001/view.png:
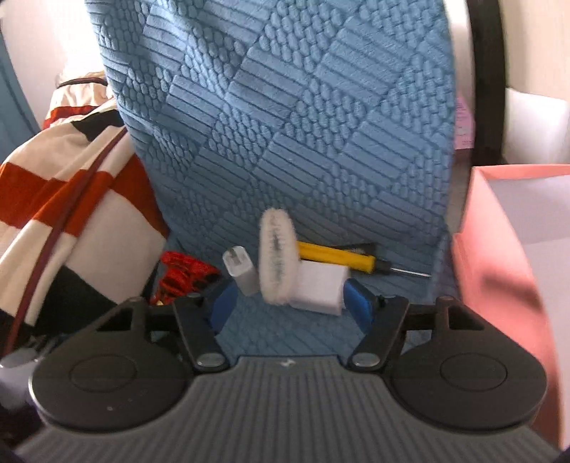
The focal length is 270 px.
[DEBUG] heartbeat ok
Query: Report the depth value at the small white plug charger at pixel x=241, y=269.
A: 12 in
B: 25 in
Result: A
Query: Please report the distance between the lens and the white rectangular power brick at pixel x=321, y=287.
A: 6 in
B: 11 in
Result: B
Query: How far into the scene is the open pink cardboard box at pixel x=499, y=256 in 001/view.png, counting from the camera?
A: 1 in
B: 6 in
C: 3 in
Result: B
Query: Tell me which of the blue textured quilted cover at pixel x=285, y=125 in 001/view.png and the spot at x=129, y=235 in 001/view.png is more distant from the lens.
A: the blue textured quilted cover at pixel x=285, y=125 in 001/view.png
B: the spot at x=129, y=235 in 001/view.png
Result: B
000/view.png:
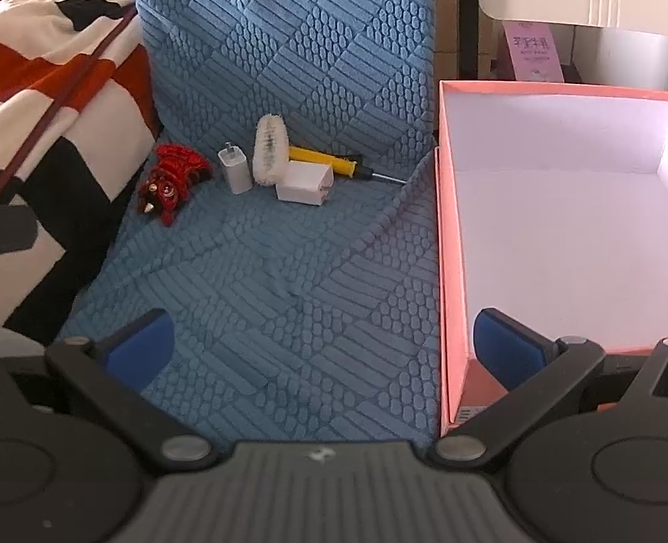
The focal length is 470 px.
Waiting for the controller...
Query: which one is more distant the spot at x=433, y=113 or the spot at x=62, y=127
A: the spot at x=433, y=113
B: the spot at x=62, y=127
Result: A
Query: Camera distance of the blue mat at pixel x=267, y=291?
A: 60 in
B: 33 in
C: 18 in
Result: C
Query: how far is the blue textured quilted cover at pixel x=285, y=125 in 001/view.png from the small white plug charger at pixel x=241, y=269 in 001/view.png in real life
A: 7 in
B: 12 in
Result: A
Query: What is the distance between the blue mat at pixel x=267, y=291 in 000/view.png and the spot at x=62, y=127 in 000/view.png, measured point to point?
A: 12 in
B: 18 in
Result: A
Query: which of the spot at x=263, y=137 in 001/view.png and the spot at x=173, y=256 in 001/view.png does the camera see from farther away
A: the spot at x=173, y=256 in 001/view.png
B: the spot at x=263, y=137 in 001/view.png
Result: A
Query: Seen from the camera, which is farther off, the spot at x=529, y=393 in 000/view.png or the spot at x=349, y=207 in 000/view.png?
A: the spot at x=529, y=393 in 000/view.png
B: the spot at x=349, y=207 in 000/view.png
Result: B
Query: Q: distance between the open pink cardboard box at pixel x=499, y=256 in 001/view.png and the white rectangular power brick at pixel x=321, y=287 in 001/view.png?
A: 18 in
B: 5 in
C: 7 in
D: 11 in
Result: C
